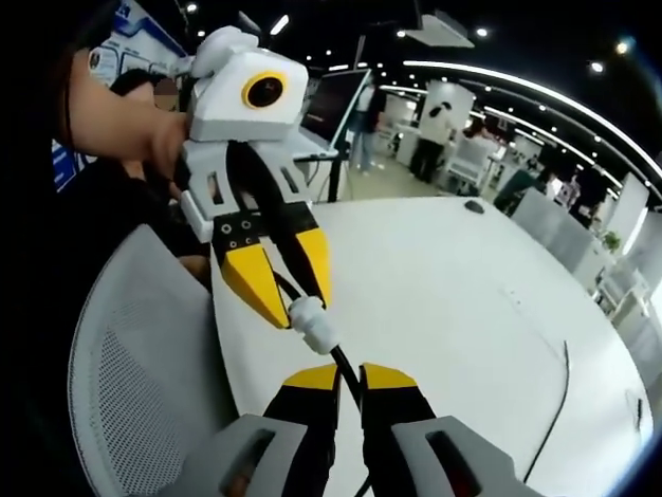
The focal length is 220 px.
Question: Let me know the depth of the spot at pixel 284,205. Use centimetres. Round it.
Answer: 14 centimetres

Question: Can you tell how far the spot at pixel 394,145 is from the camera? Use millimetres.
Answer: 4113 millimetres

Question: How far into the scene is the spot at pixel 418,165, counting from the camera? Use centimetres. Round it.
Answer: 348 centimetres

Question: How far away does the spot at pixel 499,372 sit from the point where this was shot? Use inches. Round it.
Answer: 10 inches

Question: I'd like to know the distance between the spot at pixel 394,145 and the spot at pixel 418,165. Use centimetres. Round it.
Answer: 95 centimetres

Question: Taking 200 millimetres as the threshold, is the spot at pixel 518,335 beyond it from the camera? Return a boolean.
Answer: True

